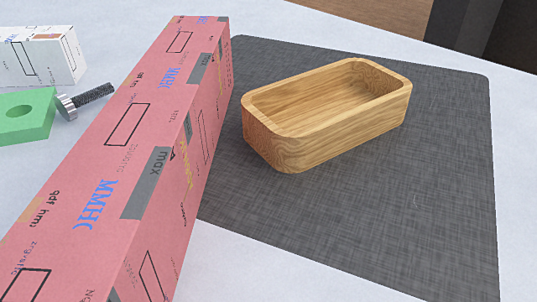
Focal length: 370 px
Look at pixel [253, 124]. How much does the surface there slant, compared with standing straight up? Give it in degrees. 0
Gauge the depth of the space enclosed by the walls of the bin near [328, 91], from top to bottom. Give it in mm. 25
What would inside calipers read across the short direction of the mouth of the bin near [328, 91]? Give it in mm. 57
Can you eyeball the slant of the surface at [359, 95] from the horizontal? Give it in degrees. 0
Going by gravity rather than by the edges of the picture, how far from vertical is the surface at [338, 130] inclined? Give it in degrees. 0
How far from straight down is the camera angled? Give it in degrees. 51
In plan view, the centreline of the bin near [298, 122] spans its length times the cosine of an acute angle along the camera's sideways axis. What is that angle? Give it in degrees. 34
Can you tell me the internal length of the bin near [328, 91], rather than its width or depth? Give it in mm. 117
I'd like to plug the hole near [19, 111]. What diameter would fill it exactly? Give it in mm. 19
